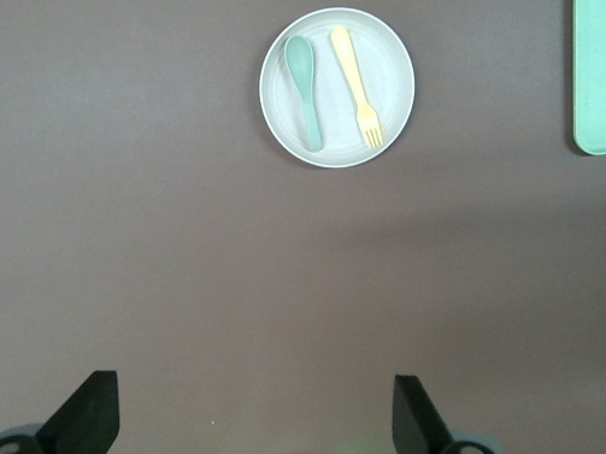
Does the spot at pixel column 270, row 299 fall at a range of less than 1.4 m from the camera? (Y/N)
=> Y.
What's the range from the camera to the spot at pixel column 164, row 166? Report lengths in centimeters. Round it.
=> 64 cm.
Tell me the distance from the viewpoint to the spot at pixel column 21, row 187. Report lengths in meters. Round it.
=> 0.64 m.
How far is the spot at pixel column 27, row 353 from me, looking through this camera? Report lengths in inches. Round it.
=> 27 in.
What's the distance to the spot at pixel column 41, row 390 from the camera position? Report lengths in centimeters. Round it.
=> 70 cm.
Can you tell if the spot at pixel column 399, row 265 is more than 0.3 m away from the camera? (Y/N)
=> Y.
